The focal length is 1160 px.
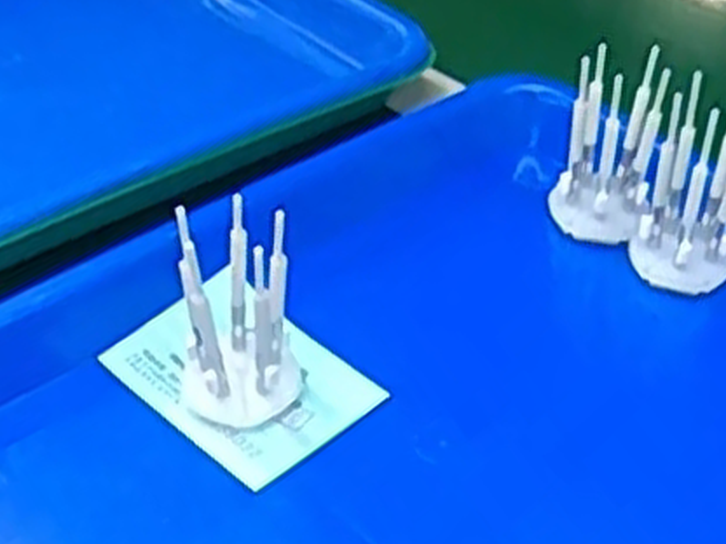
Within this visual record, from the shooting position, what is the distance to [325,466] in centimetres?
36.8

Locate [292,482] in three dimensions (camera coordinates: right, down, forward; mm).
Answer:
(-22, 66, 364)

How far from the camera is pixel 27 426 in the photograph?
0.384 m

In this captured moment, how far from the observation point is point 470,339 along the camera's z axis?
43.0 centimetres

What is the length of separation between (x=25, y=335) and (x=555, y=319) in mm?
194

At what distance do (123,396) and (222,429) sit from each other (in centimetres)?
4.1

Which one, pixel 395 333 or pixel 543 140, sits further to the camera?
pixel 543 140

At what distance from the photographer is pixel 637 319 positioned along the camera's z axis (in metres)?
0.432

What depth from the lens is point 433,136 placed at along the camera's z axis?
0.483m

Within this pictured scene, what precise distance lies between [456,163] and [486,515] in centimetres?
17.7

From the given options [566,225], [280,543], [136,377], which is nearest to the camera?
[280,543]

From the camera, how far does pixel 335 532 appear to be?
1.149 feet

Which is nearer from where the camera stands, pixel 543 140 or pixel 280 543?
pixel 280 543

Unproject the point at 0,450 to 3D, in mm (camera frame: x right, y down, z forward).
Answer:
(-116, 58, 376)

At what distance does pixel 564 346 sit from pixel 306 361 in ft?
0.333

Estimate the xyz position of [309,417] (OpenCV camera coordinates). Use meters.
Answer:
(-0.018, 0.049, 0.386)

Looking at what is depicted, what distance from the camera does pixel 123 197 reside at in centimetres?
44.4

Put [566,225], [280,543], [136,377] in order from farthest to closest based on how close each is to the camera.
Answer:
[566,225], [136,377], [280,543]

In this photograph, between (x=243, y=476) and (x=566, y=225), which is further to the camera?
(x=566, y=225)

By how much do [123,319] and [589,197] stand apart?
181 mm

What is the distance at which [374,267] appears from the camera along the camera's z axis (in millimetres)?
450

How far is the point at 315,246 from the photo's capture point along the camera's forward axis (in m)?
0.443

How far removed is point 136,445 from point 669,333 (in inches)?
7.72
